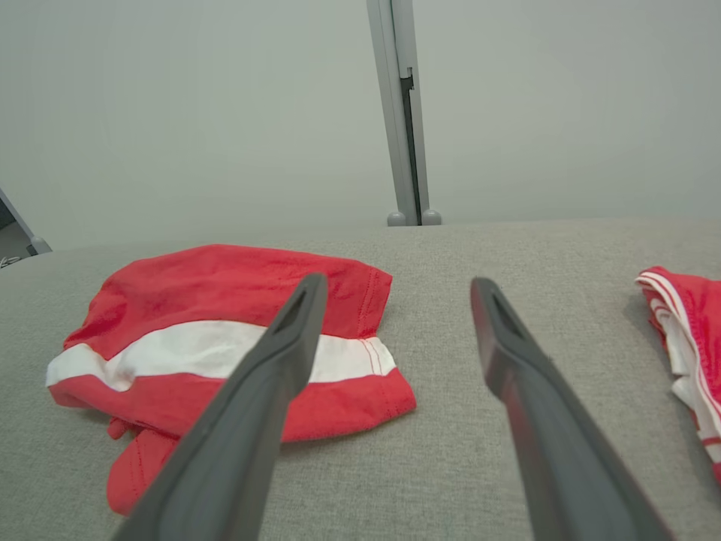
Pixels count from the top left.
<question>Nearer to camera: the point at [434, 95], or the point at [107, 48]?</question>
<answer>The point at [434, 95] is the nearer one.</answer>
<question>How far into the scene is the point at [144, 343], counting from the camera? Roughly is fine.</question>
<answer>I'd estimate 0.24 meters.</answer>
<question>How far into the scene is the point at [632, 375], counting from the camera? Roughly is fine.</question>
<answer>It's roughly 0.21 meters from the lens.</answer>
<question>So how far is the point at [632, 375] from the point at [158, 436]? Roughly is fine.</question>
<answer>0.28 meters</answer>
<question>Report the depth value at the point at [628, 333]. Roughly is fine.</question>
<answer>The depth is 0.24 meters.</answer>
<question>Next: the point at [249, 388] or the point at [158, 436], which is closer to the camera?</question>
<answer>The point at [249, 388] is closer to the camera.</answer>
